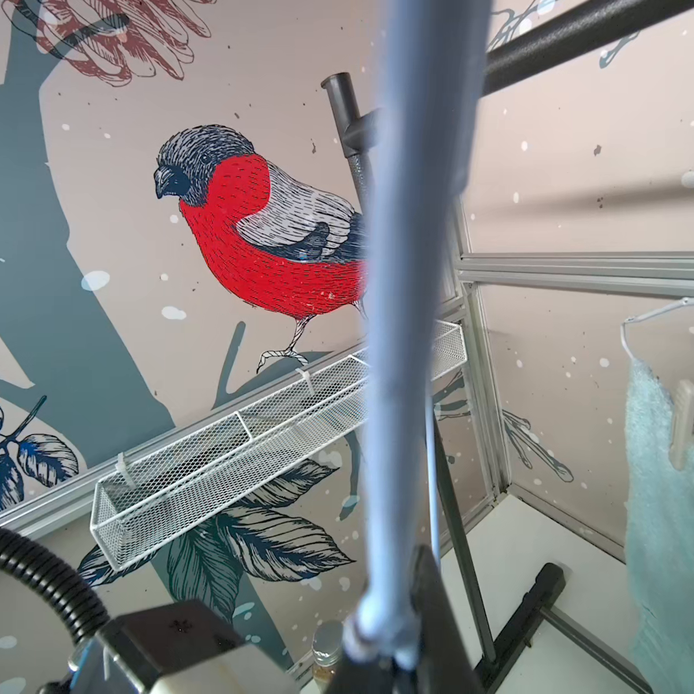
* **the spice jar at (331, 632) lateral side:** left
